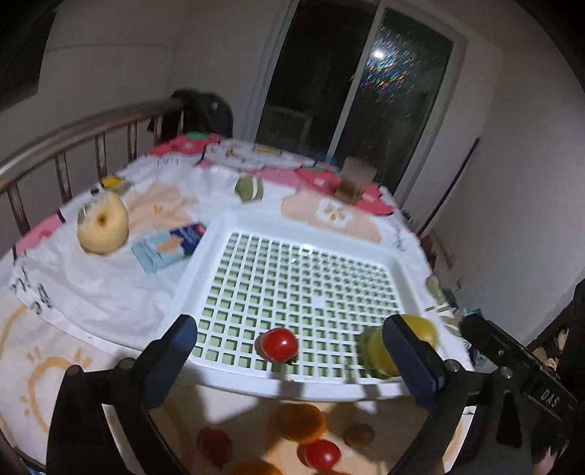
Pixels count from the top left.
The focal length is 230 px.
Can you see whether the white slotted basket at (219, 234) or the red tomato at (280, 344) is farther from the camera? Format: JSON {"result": "white slotted basket"}
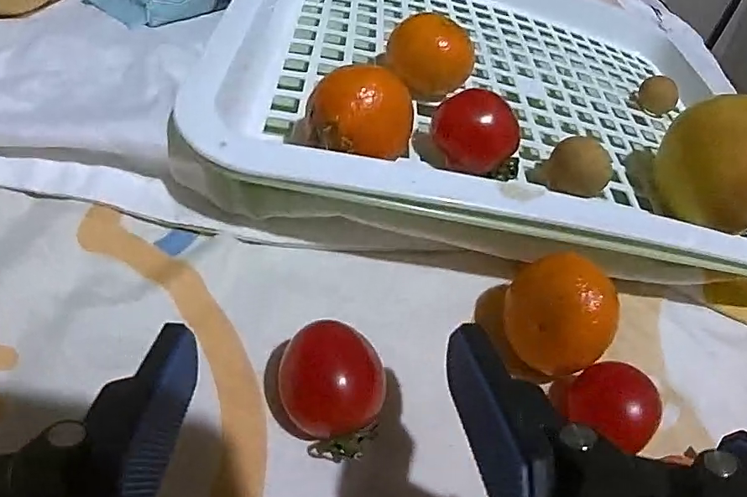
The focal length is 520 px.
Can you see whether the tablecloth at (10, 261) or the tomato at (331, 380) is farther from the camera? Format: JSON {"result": "tablecloth"}
